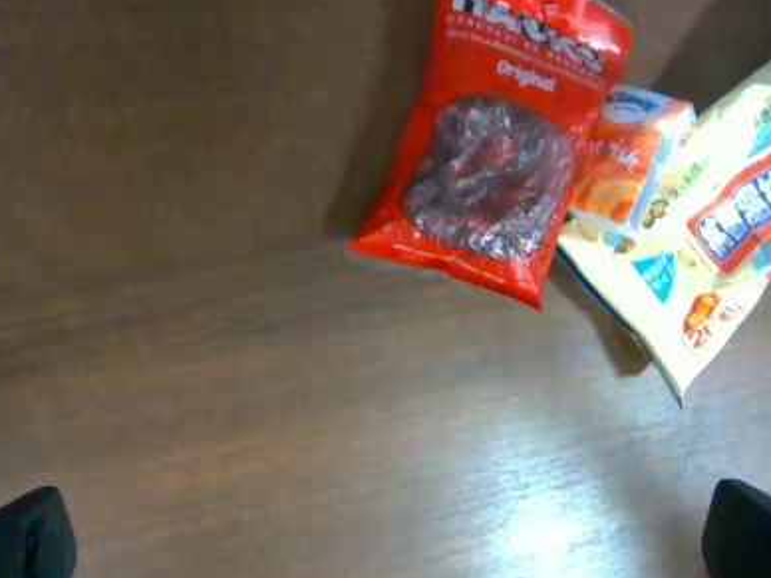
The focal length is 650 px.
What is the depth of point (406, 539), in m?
0.38
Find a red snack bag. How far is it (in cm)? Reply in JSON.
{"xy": [531, 42], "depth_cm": 31.4}
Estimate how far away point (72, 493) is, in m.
0.32
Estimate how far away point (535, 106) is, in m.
0.31
